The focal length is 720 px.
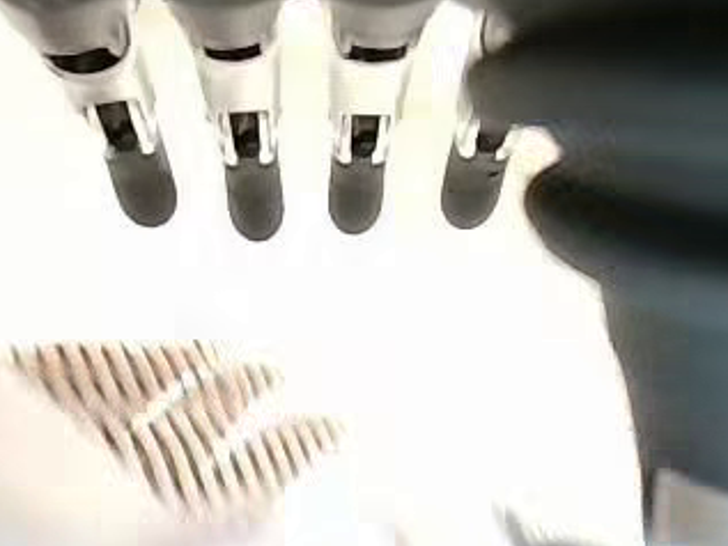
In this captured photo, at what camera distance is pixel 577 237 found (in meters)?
0.073

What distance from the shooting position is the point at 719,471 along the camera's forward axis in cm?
8.0

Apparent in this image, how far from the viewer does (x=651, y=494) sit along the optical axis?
0.091m

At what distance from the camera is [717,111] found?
0.187 ft

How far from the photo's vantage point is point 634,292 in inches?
2.78

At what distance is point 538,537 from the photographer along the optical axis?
0.377ft

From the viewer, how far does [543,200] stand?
7.7 centimetres
